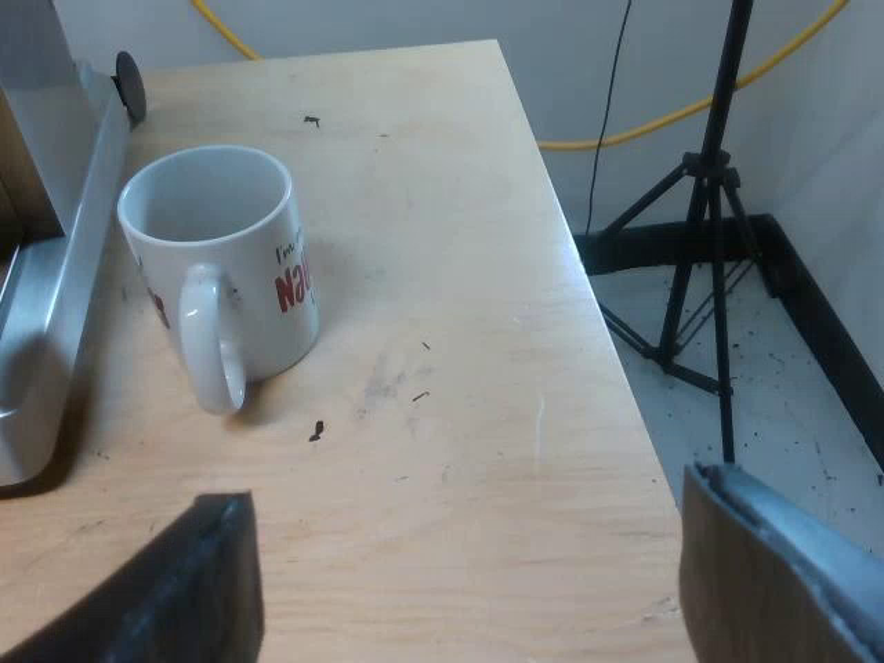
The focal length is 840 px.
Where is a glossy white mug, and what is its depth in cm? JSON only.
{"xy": [223, 270], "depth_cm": 38.9}
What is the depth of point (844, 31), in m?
1.25
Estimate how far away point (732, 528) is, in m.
0.10
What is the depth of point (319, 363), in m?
0.46
